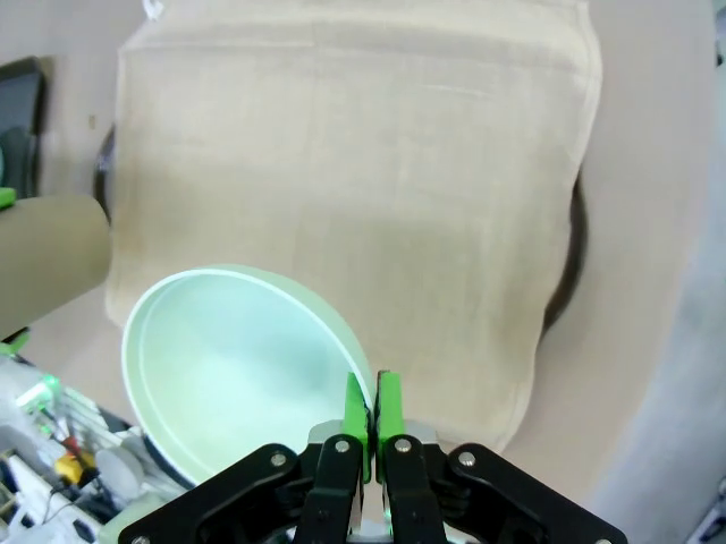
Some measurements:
nearer the camera, the spot at pixel [670, 345] or the spot at pixel [643, 230]	spot at pixel [643, 230]
nearer the camera, the spot at pixel [457, 176] or the spot at pixel [581, 204]	spot at pixel [581, 204]
nearer the camera, the spot at pixel [655, 179] or the spot at pixel [287, 319]	spot at pixel [287, 319]
